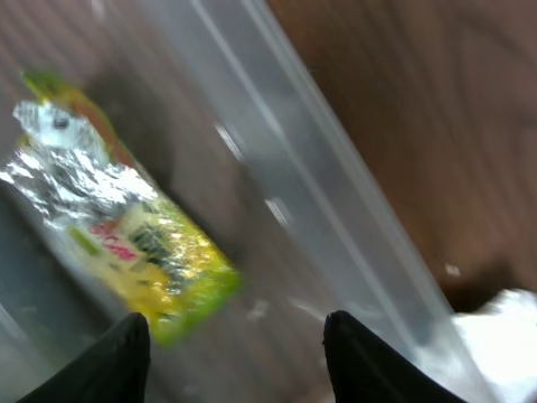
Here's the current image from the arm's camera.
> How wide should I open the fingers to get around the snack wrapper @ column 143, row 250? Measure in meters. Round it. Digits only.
0.05
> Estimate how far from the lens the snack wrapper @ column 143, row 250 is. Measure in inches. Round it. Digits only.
7
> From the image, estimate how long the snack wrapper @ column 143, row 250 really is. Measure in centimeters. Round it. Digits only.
14
